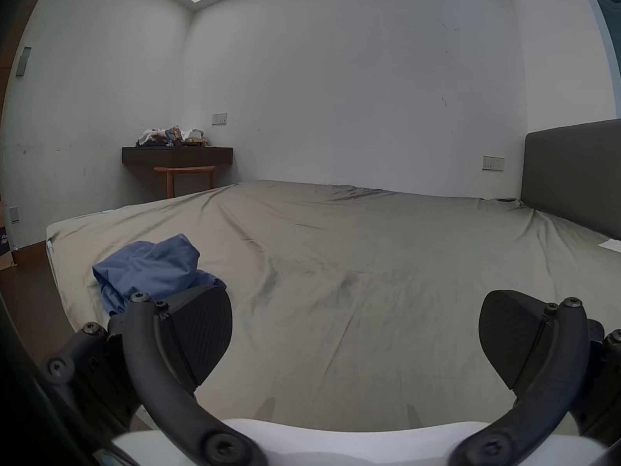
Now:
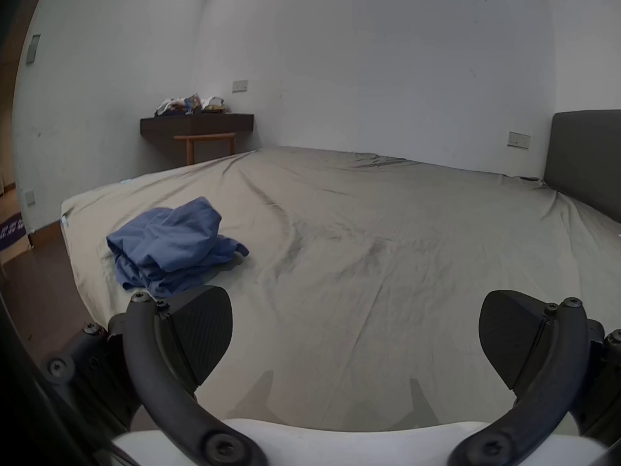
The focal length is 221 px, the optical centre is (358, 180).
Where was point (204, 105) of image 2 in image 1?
[184, 137]
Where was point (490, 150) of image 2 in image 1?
[465, 176]
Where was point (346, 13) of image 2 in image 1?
[322, 47]
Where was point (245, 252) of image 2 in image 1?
[223, 287]
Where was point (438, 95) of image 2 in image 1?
[412, 126]
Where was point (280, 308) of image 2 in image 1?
[256, 338]
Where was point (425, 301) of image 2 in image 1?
[395, 329]
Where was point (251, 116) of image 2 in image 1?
[230, 150]
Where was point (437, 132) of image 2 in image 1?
[412, 162]
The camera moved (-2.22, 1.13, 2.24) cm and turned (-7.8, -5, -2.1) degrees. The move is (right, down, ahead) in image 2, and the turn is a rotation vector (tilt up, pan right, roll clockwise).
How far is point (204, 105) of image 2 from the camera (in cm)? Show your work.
Same point in image 1: (184, 137)
Lens distortion: too large to triangulate
Depth by eye ≈ 140.5 cm
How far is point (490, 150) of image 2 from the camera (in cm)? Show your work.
Same point in image 1: (465, 176)
Lens distortion: too large to triangulate
Depth by eye ≈ 131.3 cm
